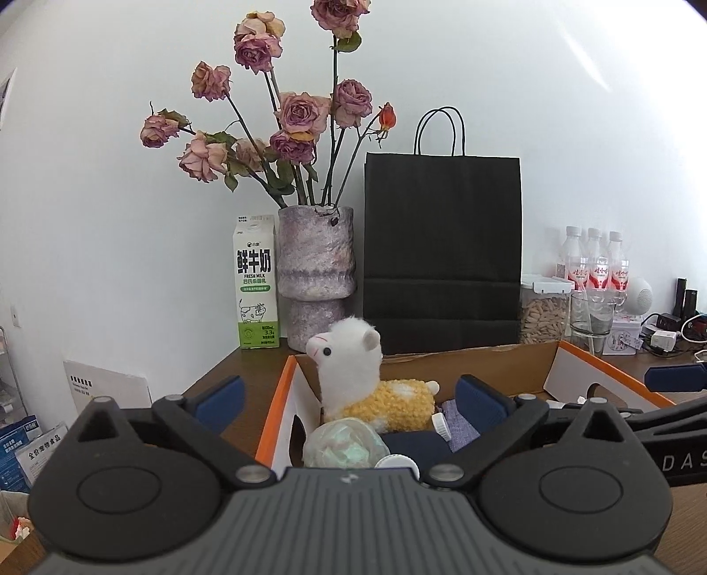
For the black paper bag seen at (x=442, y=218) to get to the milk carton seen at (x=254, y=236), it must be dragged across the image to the left.
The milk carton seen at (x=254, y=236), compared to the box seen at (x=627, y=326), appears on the left side in the image.
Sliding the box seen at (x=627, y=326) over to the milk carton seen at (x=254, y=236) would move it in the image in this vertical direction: up.
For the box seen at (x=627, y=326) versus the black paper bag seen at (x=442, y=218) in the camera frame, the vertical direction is down.
